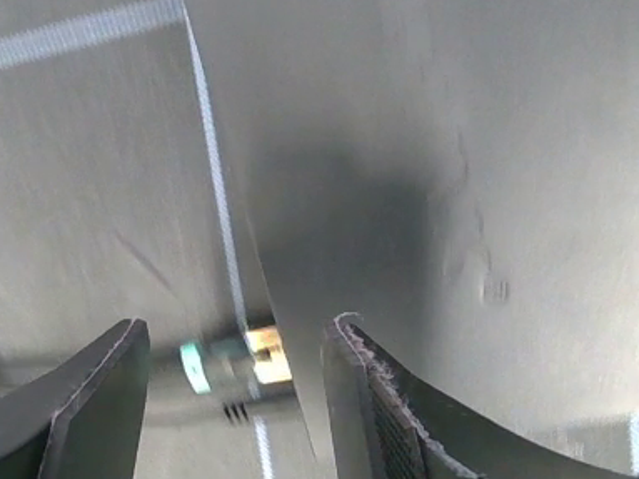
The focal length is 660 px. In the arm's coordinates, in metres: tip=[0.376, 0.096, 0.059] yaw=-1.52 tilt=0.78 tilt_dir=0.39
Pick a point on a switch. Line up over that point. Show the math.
Switch: pixel (267, 354)
Spot straight below the gripper: (261, 319)
Gap right in the picture ≈ -0.002 m
Gap up in the picture ≈ -0.012 m
Picture right, in the arm's axes = (cos(yaw), sin(yaw)) = (cos(-1.52), sin(-1.52)) = (0.051, -0.999)
Picture up, in the arm's axes = (-sin(yaw), cos(yaw)) = (0.999, 0.051)
Move = gap right × picture right + gap up × picture up = -0.002 × (0.051, -0.999) + (-0.012) × (0.999, 0.051) = (-0.012, 0.001) m
Target = tip + move = (0.376, 0.096) + (-0.012, 0.001) = (0.364, 0.097) m
Distance to move = √((-0.012)² + 0.001²) = 0.012 m
Already lined up (within 0.02 m)? 0.012 < 0.02, so yes
